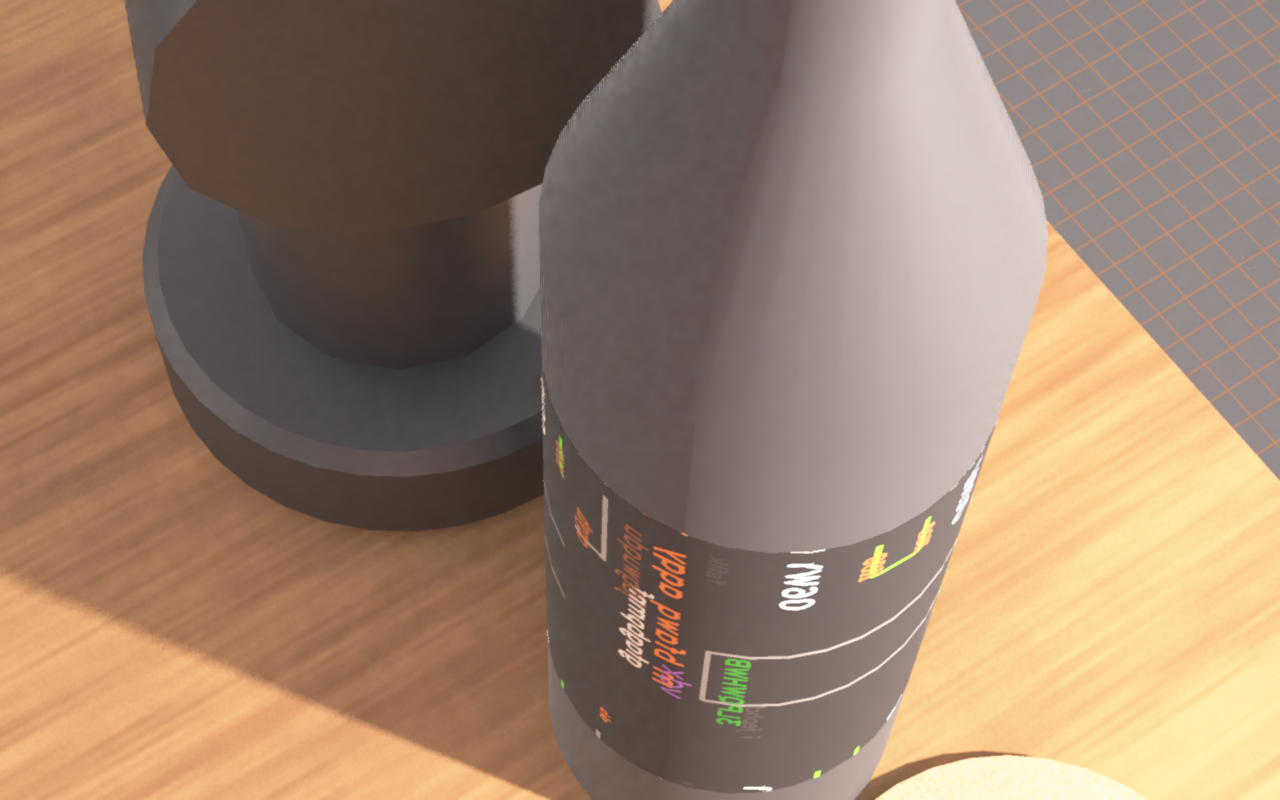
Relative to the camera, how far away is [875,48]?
28.1cm

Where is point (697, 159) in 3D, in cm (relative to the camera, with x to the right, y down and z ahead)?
(0.8, -3.2, 30.1)

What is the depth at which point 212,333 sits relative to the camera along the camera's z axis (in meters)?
0.503

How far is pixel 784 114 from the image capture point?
29.0 centimetres

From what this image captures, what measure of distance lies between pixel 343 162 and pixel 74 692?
15.8cm

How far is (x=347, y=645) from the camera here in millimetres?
505

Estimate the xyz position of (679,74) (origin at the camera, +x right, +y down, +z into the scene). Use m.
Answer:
(0.005, -0.043, 0.300)

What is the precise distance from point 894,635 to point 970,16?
4.544ft

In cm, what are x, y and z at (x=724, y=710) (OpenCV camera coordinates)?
(1.5, 5.6, 41.2)

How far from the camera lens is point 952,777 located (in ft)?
1.608

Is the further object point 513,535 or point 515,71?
point 513,535

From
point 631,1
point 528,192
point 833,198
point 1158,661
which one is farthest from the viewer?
point 1158,661

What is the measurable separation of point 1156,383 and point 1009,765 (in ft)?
0.351

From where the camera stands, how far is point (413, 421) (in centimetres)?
49.4

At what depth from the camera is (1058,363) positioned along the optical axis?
546 mm

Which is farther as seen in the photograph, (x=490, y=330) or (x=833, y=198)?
(x=490, y=330)

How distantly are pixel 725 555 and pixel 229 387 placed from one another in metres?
0.176

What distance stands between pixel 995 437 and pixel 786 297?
0.782ft

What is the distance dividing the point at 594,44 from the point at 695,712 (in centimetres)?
12.1

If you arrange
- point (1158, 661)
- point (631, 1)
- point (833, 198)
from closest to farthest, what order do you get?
point (833, 198) < point (631, 1) < point (1158, 661)

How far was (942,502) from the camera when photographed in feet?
1.184

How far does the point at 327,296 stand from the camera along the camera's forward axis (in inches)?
18.82

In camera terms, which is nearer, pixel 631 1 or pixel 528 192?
pixel 631 1
